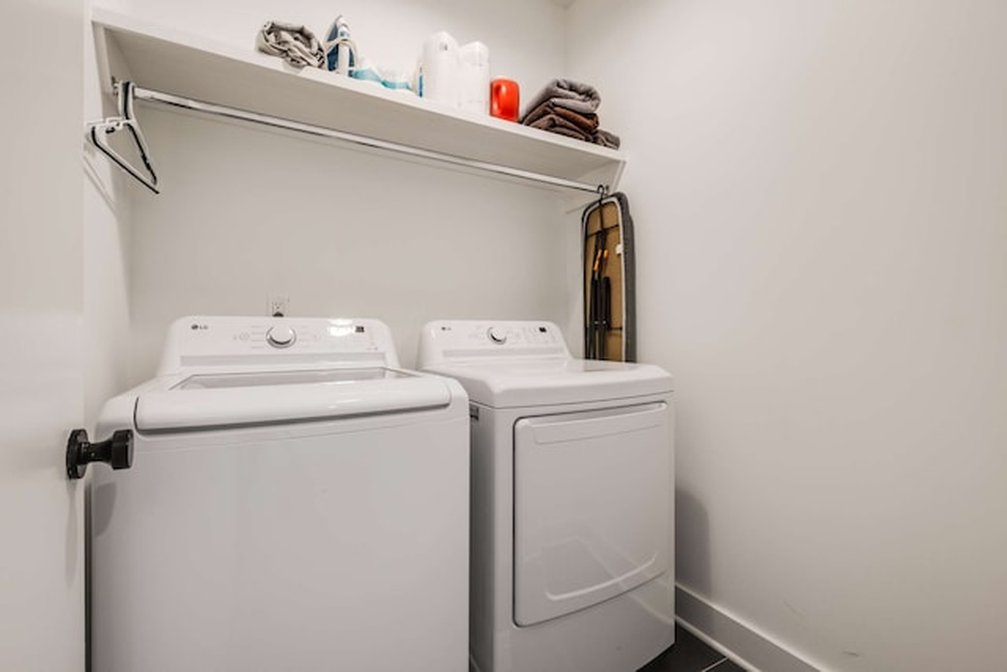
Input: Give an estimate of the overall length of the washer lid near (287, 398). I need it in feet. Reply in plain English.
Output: About 1.9 ft, I think.
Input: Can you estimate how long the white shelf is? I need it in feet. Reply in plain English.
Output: Around 4.9 ft long.
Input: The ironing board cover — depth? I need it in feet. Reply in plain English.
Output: Maybe 6.1 ft.
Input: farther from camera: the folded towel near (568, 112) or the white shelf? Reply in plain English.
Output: That's the folded towel.
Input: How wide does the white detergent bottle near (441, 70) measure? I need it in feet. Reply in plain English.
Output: The white detergent bottle near (441, 70): about 0.4 ft.
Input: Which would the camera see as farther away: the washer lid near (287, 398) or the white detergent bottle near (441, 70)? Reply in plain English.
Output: the white detergent bottle
